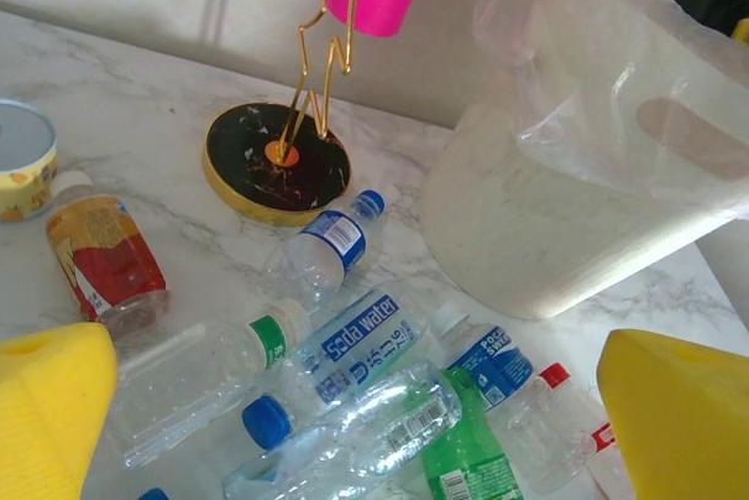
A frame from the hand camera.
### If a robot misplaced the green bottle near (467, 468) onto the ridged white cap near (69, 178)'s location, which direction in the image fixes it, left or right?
Right

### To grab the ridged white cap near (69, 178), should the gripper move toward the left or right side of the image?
Left

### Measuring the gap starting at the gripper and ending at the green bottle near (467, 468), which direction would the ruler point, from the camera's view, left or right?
Right

